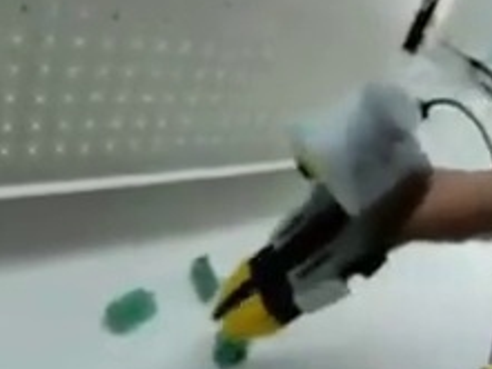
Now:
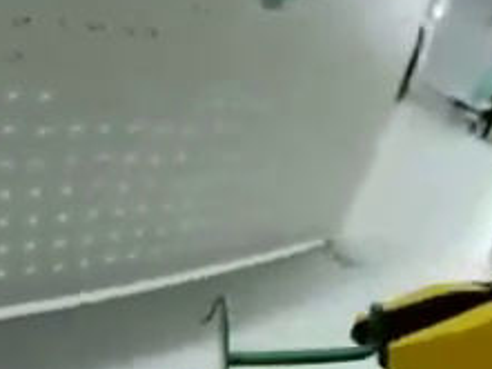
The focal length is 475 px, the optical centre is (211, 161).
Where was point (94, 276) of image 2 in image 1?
[113, 162]
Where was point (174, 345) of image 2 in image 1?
[184, 231]
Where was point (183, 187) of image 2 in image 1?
[203, 83]
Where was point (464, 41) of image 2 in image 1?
[483, 3]
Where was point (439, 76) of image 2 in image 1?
[457, 36]
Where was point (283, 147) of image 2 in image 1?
[299, 58]
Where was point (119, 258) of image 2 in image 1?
[138, 147]
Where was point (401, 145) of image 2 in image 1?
[415, 89]
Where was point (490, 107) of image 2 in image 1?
out of view
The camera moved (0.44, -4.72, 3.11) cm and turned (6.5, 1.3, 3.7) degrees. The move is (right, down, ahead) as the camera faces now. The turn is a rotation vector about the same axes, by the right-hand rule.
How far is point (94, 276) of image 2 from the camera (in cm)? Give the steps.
Same point in image 1: (113, 162)
Lens distortion: too large to triangulate
Estimated depth ~ 42.1 cm
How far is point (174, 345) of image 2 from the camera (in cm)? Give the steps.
Same point in image 1: (184, 231)
Lens distortion: too large to triangulate
Estimated depth ~ 40.9 cm
